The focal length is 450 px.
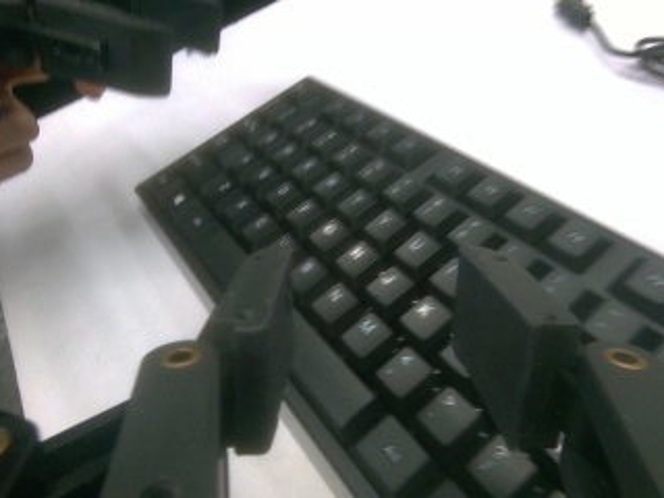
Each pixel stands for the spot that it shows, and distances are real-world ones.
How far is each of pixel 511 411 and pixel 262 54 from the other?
0.349m

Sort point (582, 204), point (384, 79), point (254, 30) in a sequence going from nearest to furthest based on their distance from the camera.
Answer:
point (582, 204) → point (384, 79) → point (254, 30)

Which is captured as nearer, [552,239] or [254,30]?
[552,239]

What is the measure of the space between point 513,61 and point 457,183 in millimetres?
142

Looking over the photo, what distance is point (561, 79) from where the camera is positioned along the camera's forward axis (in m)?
0.258

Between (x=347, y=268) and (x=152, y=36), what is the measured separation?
0.105 meters

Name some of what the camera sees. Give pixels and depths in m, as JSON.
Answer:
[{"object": "keyboard", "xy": [393, 206], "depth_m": 0.195}]

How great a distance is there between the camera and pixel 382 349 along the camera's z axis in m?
0.152

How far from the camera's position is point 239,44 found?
0.381 meters

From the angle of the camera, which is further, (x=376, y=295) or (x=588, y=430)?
(x=376, y=295)

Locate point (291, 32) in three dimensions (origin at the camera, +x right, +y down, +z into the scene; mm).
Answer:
(-34, -181, 376)

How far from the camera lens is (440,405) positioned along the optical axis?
135 mm

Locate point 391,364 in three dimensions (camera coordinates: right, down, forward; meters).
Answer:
(0.019, 0.038, 0.147)

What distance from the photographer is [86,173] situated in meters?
0.302

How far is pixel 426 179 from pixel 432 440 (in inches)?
4.43

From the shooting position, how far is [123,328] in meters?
0.208

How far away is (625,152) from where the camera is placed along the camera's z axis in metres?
0.212

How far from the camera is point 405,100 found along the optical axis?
27.9 cm
